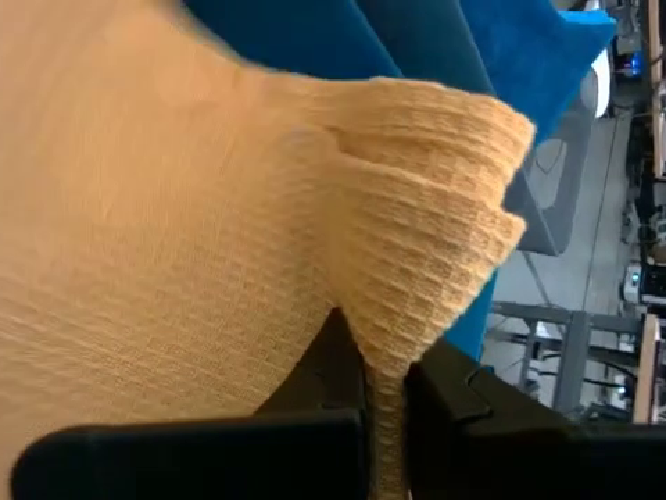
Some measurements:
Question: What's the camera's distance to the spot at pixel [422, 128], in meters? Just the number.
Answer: 0.085

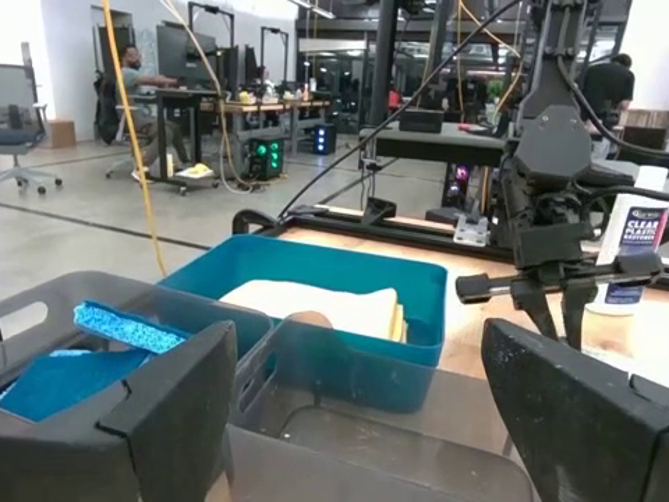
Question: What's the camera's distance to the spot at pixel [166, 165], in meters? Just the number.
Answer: 4.214

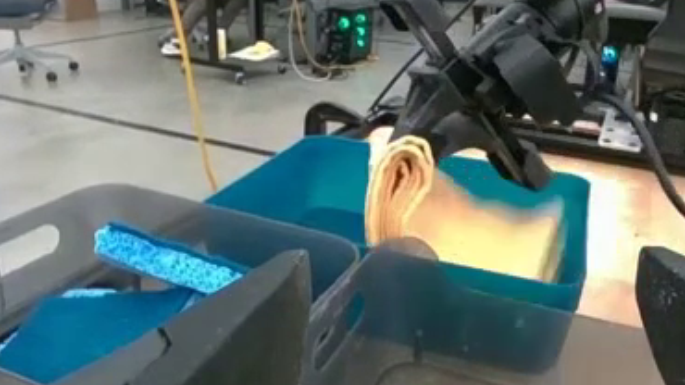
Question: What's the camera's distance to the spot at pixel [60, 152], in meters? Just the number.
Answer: 2.990

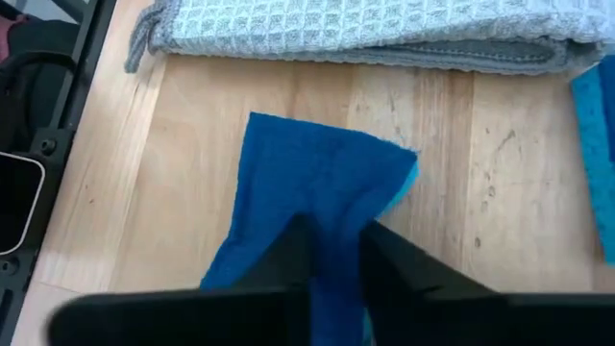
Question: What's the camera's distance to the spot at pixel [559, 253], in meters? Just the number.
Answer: 0.085

